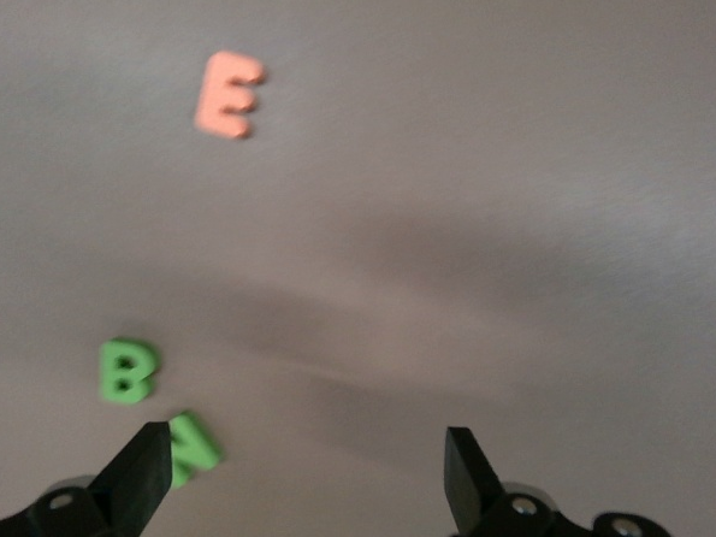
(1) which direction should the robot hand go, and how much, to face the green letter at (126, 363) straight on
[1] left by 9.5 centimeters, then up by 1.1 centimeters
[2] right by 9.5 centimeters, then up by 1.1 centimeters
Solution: 1
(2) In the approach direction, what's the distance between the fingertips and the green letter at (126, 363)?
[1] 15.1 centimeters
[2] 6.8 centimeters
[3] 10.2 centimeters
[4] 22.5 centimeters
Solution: 2
